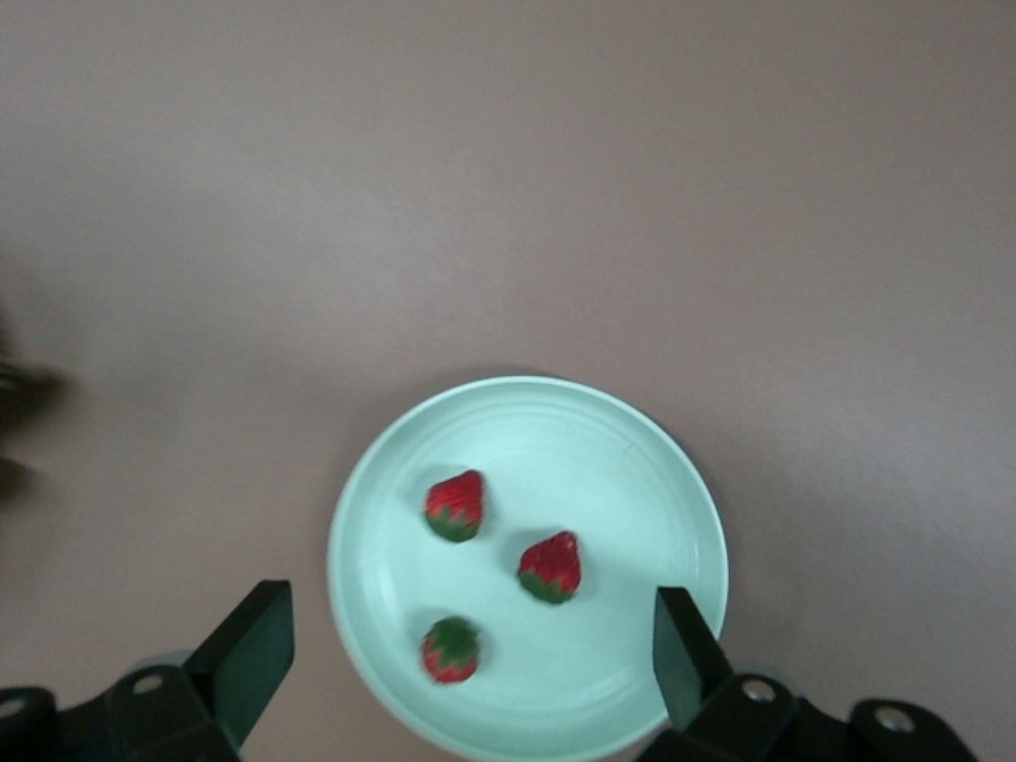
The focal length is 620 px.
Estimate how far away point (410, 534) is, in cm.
33.0
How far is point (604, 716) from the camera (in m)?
0.315
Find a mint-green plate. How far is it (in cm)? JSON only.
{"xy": [562, 689], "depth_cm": 32.4}
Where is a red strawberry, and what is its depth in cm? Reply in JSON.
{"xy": [548, 567], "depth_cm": 29.8}
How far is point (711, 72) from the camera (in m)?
0.310
